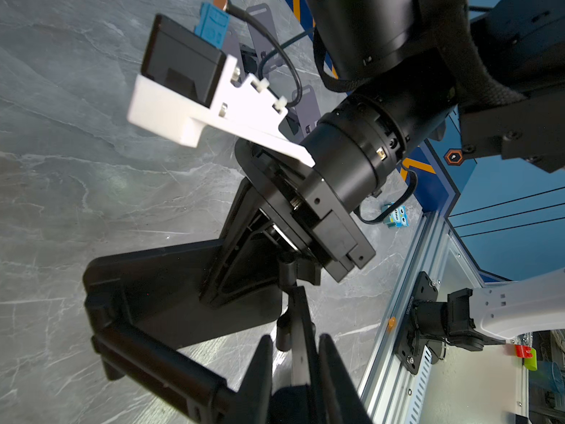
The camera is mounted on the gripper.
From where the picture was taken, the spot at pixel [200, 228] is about 32.5 cm away.
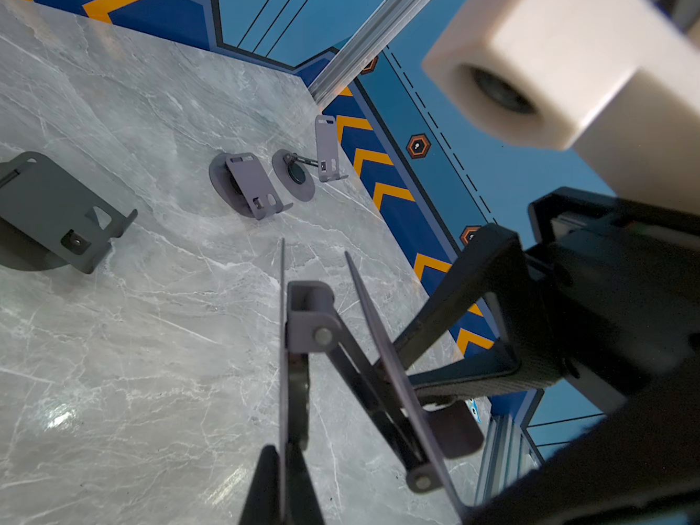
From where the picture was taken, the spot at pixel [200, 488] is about 22.9 cm away.
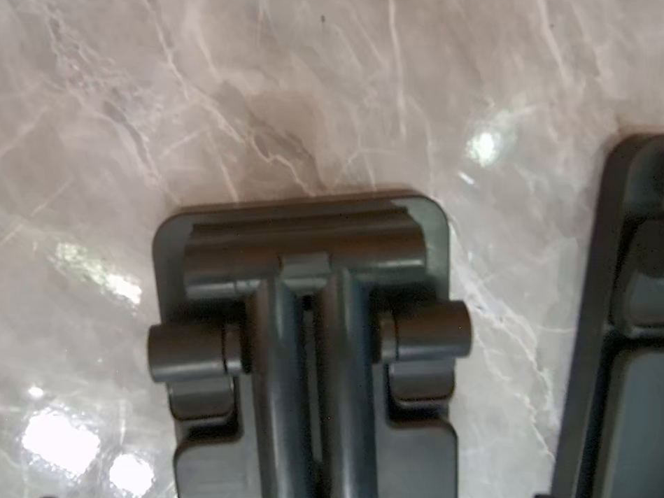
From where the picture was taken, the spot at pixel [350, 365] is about 9.6 cm away.
